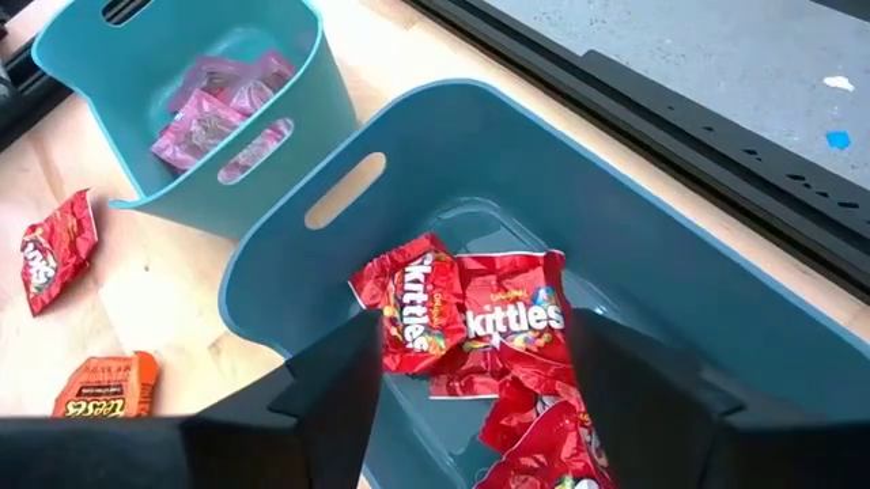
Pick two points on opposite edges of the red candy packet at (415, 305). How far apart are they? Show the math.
Actual size ≈ 6.1 cm
Endpoints: (393, 250), (437, 359)
Apparent size = √((437 − 393)² + (359 − 250)²) = 118 px
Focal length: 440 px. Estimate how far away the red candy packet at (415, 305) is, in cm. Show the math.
Distance = focal length × actual size / apparent size = 440 × 6.1 / 118 = 22.7 cm
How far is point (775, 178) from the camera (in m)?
0.20
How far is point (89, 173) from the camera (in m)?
0.35
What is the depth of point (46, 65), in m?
0.28
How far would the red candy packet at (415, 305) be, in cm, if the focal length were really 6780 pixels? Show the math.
Distance = focal length × actual size / apparent size = 6780 × 6.1 / 118 = 350.5 cm
